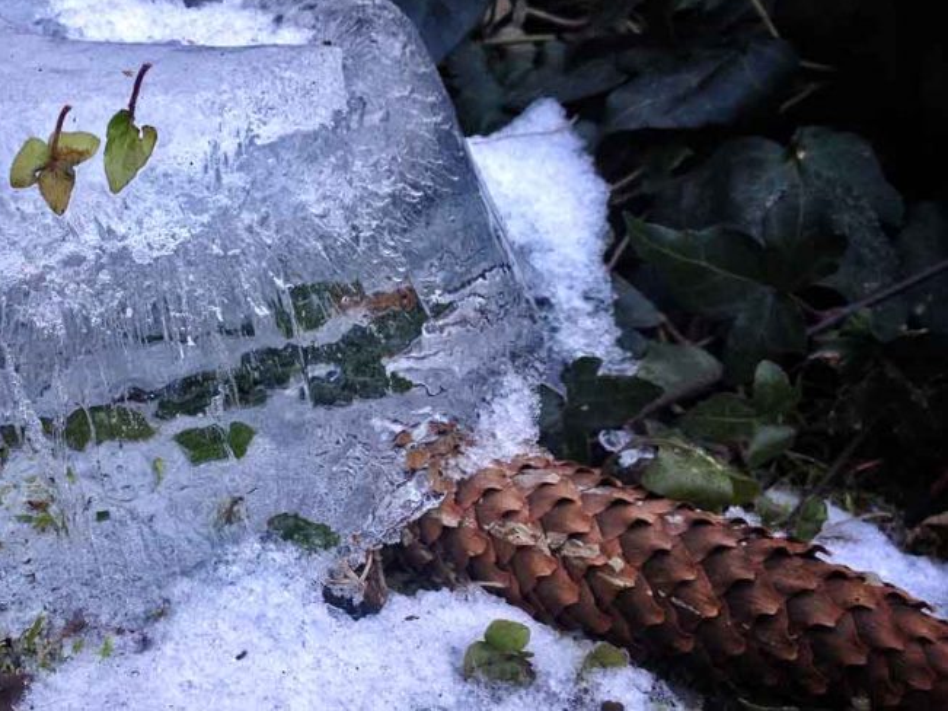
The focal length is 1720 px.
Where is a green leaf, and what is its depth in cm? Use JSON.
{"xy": [699, 86], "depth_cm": 47.3}
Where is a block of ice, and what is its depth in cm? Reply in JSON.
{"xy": [114, 296], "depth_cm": 37.4}
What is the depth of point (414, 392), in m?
0.40
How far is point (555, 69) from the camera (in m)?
0.51
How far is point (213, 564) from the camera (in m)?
0.39
